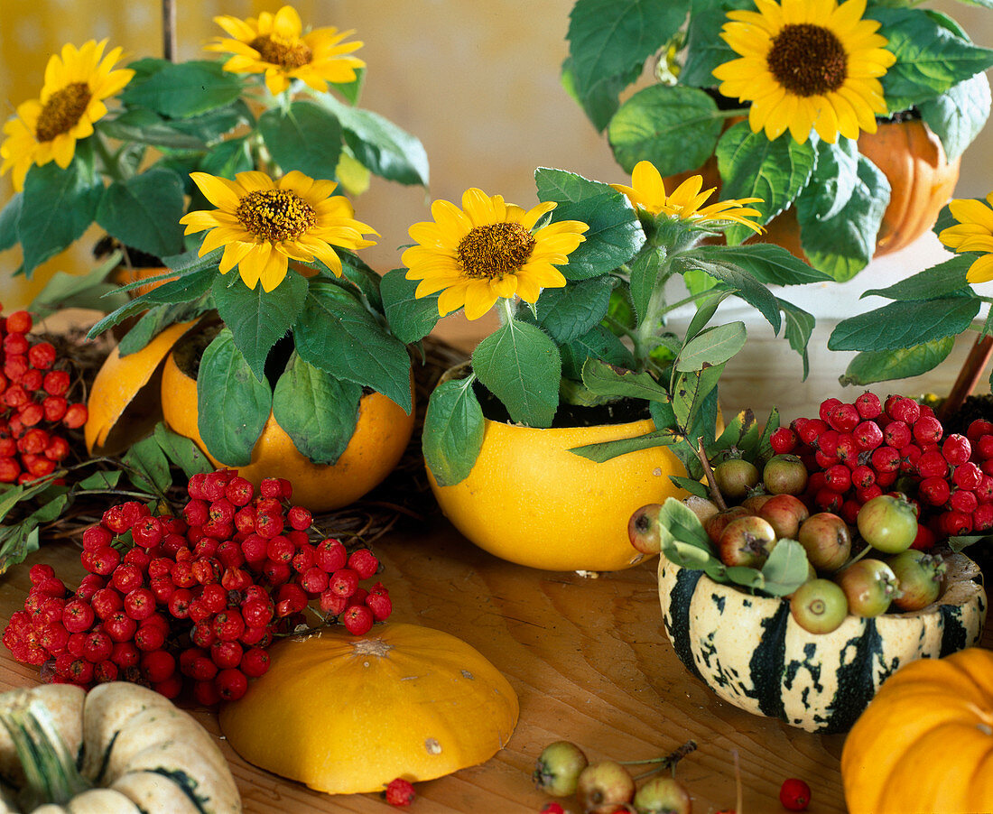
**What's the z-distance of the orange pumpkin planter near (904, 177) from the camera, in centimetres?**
Approx. 78.6 cm.

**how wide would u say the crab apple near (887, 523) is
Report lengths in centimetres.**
Approx. 2.2 cm.

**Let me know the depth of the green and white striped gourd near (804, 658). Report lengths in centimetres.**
Approx. 53.1 cm.

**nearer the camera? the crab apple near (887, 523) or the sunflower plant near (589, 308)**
The crab apple.

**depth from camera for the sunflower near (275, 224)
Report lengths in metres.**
Approx. 0.636 m.

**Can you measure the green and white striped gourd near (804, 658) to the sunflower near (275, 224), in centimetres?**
Approx. 29.2 cm.

